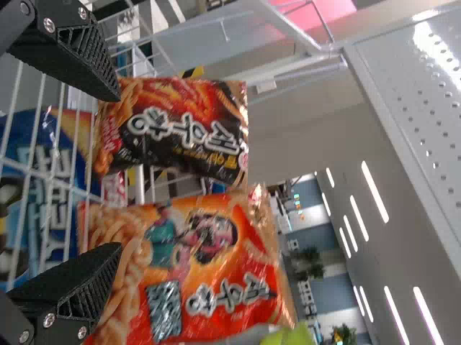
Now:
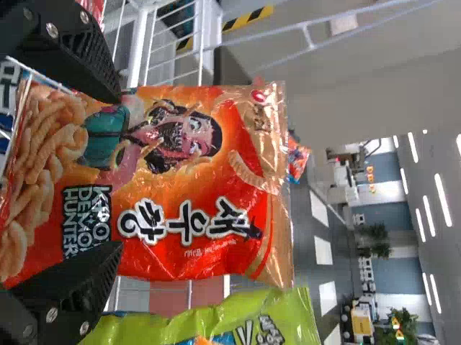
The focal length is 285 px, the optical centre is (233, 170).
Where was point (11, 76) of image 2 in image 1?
[59, 197]
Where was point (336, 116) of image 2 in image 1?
[268, 160]
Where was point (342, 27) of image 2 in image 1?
[264, 87]
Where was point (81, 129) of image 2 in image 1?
[145, 240]
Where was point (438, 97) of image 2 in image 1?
[344, 140]
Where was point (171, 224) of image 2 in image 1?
[218, 299]
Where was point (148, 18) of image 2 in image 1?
hidden
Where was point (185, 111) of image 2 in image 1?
[211, 217]
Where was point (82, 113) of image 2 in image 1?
[141, 228]
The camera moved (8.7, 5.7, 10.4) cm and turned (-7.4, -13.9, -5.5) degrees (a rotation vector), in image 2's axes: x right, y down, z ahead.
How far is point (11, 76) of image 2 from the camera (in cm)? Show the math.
Same point in image 1: (59, 197)
Lens distortion: small
With the camera's turn undone = (59, 197) rotated by (7.4, 13.9, 5.5) degrees = (143, 147)
Disparity in x = 143 - 11 = 132 px
Pixels from centre = 143 - 233 = -90 px
Depth = (focal length * move right - pixels from centre * move ahead) / disparity = (285 * 8.7 - (-90) * 10.4) / 132 = (2479.5 - (-936)) / 132 = 3415.5 / 132 = 25.9 cm
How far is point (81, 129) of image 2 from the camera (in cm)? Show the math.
Same point in image 1: (145, 240)
Lens distortion: small
With the camera's turn undone = (145, 240) rotated by (7.4, 13.9, 5.5) degrees = (214, 195)
Disparity in x = 214 - 81 = 133 px
Pixels from centre = 214 - 233 = -19 px
Depth = (focal length * move right - pixels from centre * move ahead) / disparity = (285 * 8.7 - (-19) * 10.4) / 133 = (2479.5 - (-197.6)) / 133 = 2677.1 / 133 = 20.1 cm
